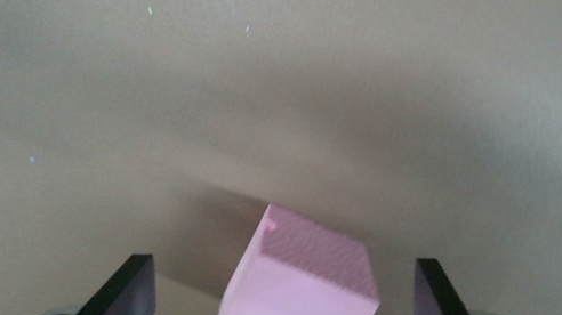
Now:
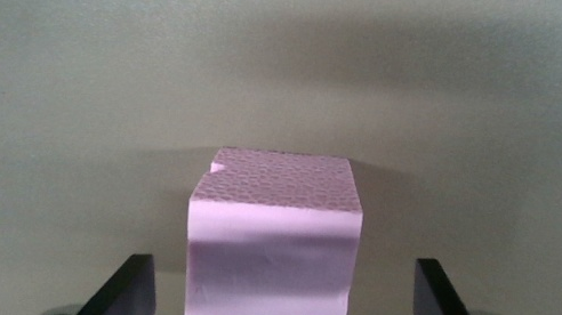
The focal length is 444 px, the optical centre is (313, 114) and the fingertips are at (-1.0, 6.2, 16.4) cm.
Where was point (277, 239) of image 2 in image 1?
[308, 303]
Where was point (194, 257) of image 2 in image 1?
[240, 297]
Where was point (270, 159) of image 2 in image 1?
[307, 227]
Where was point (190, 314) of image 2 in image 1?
out of view
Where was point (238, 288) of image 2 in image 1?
out of view
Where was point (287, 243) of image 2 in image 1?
[315, 308]
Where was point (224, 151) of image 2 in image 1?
[272, 208]
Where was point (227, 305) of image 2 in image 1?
out of view
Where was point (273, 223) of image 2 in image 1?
[310, 291]
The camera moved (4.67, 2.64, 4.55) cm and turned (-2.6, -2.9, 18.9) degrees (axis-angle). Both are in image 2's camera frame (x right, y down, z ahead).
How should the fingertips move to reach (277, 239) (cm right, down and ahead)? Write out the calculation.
In image 1: (308, 303)
Lens distortion: small
Corrected for the turn = (308, 303) rotated by (2.6, 2.9, -18.9) degrees = (387, 269)
Shift in x = 387 - 277 = 110 px
Pixels from centre = 387 - 313 = 74 px
Depth = (focal length * move right - pixels from centre * move ahead) / shift = (444 * 4.67 - 74 * 4.55) / 110 = (2073.48 - 336.7) / 110 = 1736.78 / 110 = 15.8 cm
Right of the camera = (x - centre x) * depth / focal length = (277 - 313) * 15.8 / 444 = -1.3 cm
Down from the camera = (y - centre y) * depth / focal length = (239 - 114) * 15.8 / 444 = 4.4 cm
From the fingertips = (right, down, depth) - fingertips = (-1.3, 4.4, 15.8) - (-1.0, 6.2, 16.4) = (-0.3, -1.8, -0.6) cm
Between the fingers? no
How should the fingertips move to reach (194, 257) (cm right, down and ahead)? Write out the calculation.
In image 1: (240, 297)
Lens distortion: small
Corrected for the turn = (240, 297) rotated by (2.6, 2.9, -18.9) degrees = (322, 283)
Shift in x = 322 - 194 = 128 px
Pixels from centre = 322 - 313 = 9 px
Depth = (focal length * move right - pixels from centre * move ahead) / shift = (444 * 4.67 - 9 * 4.55) / 128 = (2073.48 - 40.95) / 128 = 2032.53 / 128 = 15.9 cm
Right of the camera = (x - centre x) * depth / focal length = (194 - 313) * 15.9 / 444 = -4.3 cm
Down from the camera = (y - centre y) * depth / focal length = (257 - 114) * 15.9 / 444 = 5.1 cm
From the fingertips = (right, down, depth) - fingertips = (-4.3, 5.1, 15.9) - (-1.0, 6.2, 16.4) = (-3.3, -1.1, -0.5) cm
Between the fingers? maybe
